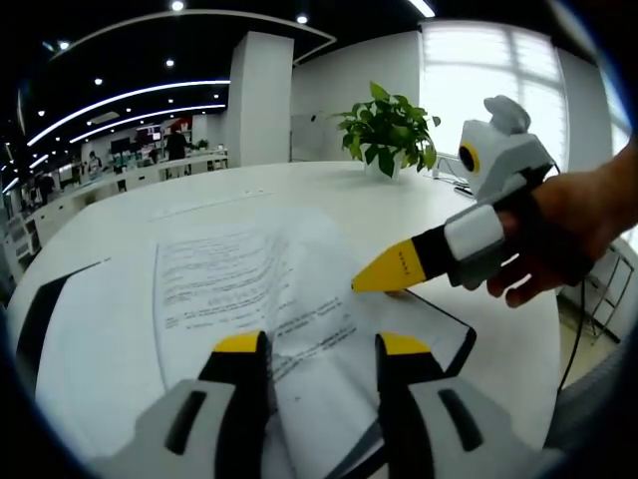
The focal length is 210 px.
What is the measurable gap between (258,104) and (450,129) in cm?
233.4

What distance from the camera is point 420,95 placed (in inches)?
70.35

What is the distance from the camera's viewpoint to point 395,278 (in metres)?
0.129

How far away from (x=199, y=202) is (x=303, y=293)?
1.265 feet

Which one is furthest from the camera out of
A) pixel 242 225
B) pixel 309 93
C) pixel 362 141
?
pixel 309 93

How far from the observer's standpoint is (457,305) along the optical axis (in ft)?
0.511

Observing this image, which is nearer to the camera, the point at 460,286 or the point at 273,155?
the point at 460,286

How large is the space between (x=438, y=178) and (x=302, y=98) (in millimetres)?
3311

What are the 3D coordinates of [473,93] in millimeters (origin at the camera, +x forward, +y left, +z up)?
(1337, -1572, 1515)

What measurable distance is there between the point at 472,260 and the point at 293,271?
0.132 meters

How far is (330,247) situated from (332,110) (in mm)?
3279

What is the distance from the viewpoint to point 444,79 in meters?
1.511

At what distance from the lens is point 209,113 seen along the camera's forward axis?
509.5cm

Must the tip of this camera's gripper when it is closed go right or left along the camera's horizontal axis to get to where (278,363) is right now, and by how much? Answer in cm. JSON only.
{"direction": "left", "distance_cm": 2.7}

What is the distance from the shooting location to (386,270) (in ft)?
0.434

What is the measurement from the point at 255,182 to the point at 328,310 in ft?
1.823

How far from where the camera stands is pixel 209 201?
417mm

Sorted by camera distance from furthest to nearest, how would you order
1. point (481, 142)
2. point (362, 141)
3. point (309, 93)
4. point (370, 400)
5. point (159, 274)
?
point (309, 93) > point (362, 141) > point (159, 274) > point (481, 142) > point (370, 400)

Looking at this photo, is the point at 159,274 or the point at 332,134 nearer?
the point at 159,274

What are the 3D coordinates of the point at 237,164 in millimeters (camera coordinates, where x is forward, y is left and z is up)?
(2523, 1117, 1003)

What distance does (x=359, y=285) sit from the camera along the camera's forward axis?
0.476 ft

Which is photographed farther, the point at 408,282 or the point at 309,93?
the point at 309,93

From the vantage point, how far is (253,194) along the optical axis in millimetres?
465

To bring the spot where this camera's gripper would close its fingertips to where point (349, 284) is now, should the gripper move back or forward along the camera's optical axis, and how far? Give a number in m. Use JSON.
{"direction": "forward", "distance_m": 0.047}

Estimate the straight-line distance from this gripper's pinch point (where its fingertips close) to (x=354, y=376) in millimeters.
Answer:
30

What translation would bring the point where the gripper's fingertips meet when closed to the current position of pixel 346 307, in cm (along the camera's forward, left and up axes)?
(2.5, -1.4, 1.1)

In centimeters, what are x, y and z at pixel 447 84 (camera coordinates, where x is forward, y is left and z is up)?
(151.6, -137.9, 170.1)
